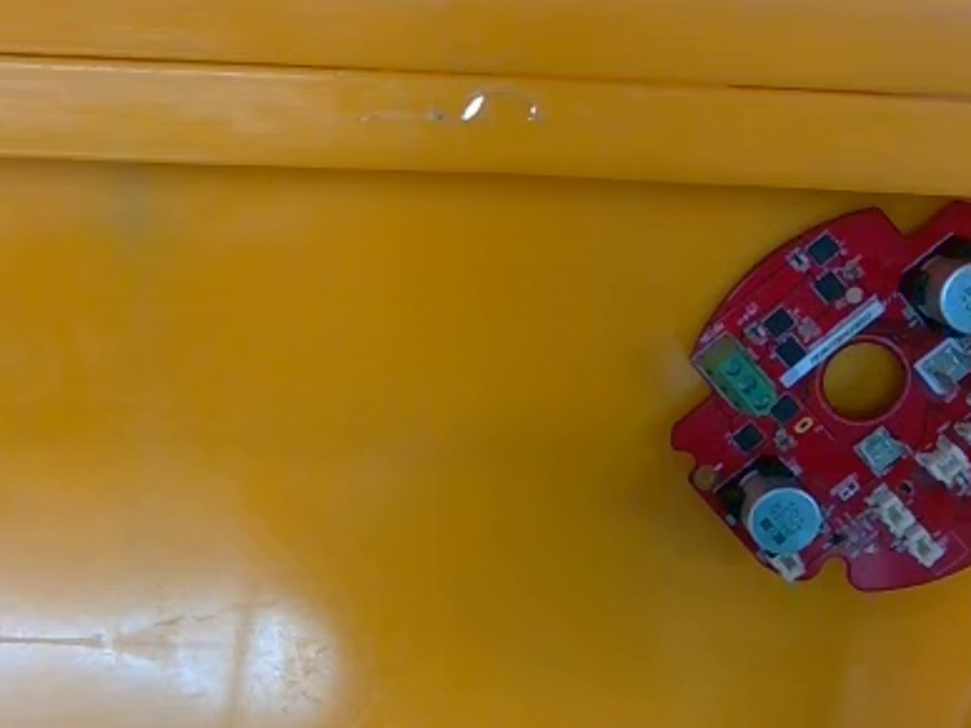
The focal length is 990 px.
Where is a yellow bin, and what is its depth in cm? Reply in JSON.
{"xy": [294, 153], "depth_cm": 15.0}
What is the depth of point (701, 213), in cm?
22.2
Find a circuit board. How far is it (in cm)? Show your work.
Position in the image: (957, 464)
Opposite edges: (853, 213), (853, 584)
Span in the image = 584 − 213 = 371 px
Physical span ≈ 8.9 cm
Depth = focal length × physical span / span in the image = 990 × 8.9 / 371 = 23.7 cm
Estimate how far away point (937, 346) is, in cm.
22.4
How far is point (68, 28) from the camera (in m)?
0.144
